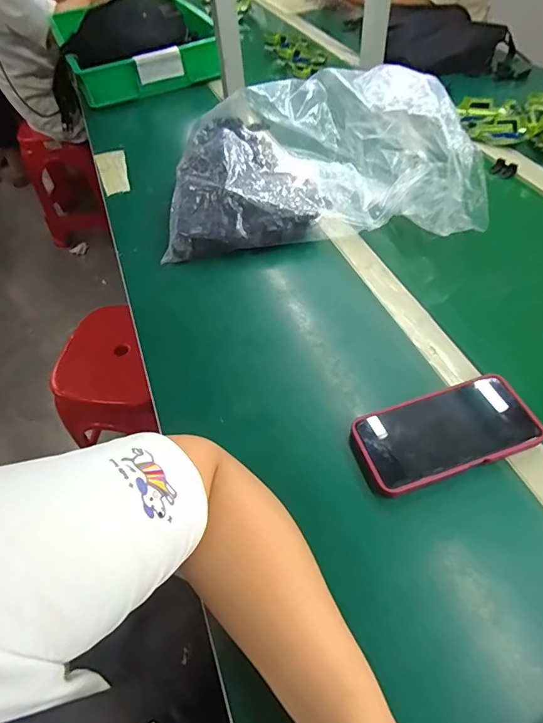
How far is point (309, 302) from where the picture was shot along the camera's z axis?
535mm

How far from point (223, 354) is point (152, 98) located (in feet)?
2.583

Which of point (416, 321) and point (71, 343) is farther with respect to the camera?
point (71, 343)

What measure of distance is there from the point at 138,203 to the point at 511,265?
0.601 metres

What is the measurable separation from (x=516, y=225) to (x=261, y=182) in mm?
486

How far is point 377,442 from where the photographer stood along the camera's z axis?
39.2cm

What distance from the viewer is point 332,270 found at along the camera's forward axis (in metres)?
0.560

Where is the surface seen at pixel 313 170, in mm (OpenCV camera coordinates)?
(68, -310, 670)

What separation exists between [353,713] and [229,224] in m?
0.533

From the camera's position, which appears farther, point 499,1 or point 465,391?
point 499,1

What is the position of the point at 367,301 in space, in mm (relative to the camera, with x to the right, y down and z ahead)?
(122, -77, 523)

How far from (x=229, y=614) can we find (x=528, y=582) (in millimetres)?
240

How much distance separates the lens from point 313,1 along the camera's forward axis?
1.328 meters

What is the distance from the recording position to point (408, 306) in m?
0.512

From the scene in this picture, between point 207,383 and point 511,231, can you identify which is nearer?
point 207,383

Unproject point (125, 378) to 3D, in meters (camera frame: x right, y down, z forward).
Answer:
(-0.309, 0.036, 0.875)

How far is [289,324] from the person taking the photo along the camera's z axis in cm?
51.4

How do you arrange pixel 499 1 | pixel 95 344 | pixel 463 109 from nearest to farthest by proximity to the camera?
1. pixel 463 109
2. pixel 95 344
3. pixel 499 1

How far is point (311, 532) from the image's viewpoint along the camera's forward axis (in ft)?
1.214

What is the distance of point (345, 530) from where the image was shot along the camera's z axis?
36.4cm

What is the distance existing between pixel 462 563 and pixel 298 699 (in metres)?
0.170

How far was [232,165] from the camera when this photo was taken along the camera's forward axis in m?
0.603

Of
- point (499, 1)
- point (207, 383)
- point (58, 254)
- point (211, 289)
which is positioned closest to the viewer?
point (207, 383)
